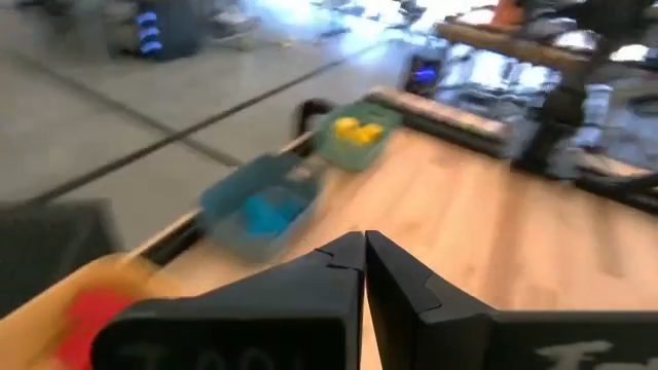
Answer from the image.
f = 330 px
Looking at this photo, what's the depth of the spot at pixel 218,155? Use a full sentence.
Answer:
The camera depth at the spot at pixel 218,155 is 202 cm.
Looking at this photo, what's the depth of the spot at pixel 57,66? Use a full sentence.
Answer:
The camera depth at the spot at pixel 57,66 is 273 cm.
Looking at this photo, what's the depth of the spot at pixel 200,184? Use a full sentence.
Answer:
The camera depth at the spot at pixel 200,184 is 178 cm.
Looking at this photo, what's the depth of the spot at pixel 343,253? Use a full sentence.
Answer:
The camera depth at the spot at pixel 343,253 is 9 cm.
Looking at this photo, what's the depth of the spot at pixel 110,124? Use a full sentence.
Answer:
The camera depth at the spot at pixel 110,124 is 215 cm.
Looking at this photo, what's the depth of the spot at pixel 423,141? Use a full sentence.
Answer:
The camera depth at the spot at pixel 423,141 is 68 cm.
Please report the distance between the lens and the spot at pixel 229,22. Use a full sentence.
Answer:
The spot at pixel 229,22 appears at a camera distance of 400 cm.
